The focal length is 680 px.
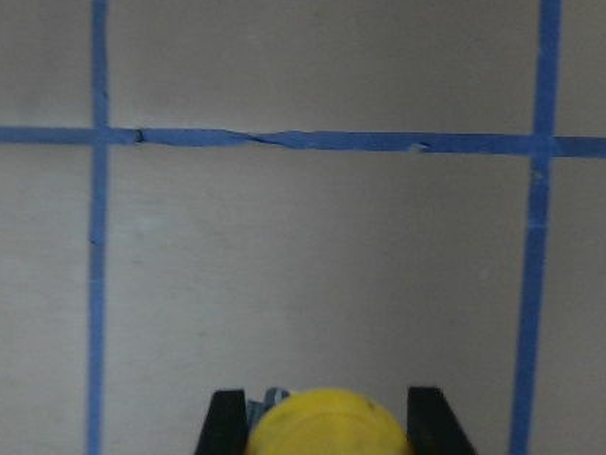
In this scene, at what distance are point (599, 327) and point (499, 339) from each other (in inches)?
1.89

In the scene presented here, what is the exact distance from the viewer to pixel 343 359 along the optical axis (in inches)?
14.65

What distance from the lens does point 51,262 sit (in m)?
0.40

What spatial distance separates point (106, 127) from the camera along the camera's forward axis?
381mm

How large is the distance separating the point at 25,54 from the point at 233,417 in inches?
12.40

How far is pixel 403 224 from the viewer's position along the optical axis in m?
0.36

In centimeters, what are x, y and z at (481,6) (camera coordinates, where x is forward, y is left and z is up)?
(33.3, -8.8, 10.9)

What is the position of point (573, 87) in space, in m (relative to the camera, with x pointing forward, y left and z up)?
(0.330, -0.131, 0.068)

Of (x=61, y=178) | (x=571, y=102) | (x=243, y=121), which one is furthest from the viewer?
(x=61, y=178)

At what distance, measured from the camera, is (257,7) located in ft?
1.16

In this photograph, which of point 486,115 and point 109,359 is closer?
point 486,115

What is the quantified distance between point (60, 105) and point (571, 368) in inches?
12.27

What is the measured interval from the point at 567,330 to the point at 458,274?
59mm

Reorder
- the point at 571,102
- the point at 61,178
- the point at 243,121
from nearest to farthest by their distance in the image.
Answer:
the point at 571,102, the point at 243,121, the point at 61,178

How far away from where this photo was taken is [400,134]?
0.35 m

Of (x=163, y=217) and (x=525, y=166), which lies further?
(x=163, y=217)

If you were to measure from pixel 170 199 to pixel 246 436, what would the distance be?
0.800 feet

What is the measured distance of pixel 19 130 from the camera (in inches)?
15.44

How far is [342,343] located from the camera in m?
0.37

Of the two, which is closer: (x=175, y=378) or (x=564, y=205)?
(x=564, y=205)

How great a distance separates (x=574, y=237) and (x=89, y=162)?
0.27 m

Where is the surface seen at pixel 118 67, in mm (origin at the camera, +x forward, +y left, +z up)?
(375, 104, 90)

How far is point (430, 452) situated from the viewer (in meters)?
0.14
